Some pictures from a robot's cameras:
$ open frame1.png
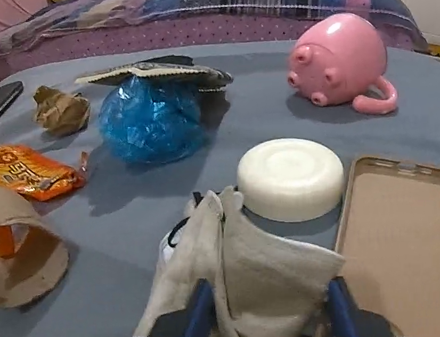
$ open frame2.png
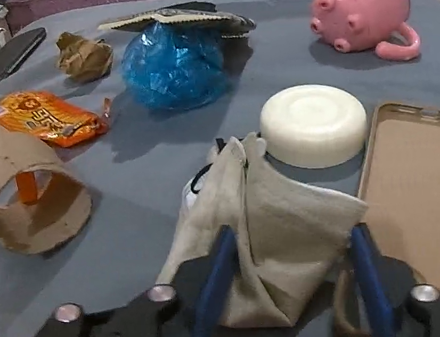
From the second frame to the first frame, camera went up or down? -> up
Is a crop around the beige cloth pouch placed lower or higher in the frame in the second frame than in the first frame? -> higher
